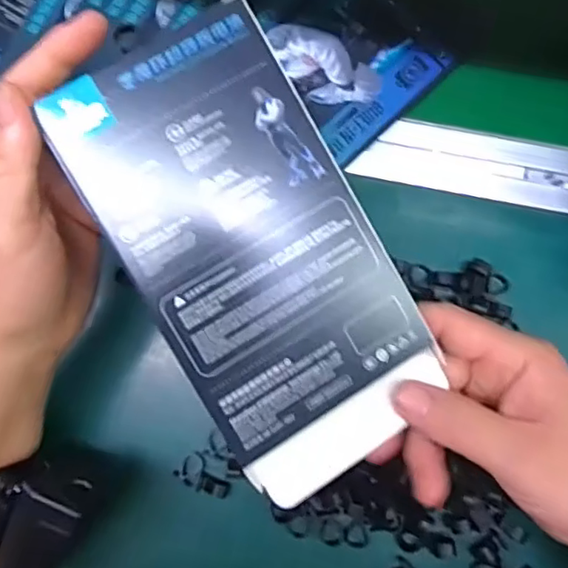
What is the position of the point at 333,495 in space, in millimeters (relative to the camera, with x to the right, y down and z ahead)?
(26, 111, 327)

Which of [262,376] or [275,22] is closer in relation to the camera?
[262,376]

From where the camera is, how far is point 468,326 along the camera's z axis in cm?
27.0

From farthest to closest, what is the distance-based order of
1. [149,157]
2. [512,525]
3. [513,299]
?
[513,299], [512,525], [149,157]

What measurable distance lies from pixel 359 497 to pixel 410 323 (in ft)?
0.414

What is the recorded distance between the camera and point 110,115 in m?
0.223

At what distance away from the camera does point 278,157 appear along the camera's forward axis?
23.6cm

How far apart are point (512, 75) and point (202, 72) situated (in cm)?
29.3

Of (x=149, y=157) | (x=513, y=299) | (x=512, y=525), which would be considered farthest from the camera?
(x=513, y=299)

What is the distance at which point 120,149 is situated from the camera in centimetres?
22.4

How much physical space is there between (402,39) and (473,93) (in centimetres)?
10.9

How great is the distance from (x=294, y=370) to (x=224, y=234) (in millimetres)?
62

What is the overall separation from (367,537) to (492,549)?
0.217 ft

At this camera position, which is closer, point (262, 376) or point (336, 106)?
point (262, 376)

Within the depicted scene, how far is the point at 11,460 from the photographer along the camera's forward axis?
10.93 inches

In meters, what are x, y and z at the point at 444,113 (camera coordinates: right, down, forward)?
(0.125, -0.133, 0.452)

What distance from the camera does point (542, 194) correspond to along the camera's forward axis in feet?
1.171

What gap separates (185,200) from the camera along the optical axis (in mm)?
231

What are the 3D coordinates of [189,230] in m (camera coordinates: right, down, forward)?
(-0.037, -0.022, 0.232)

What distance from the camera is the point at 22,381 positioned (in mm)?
260

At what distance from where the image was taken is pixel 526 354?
258mm

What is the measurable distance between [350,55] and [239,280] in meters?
0.191

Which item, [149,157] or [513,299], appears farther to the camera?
[513,299]
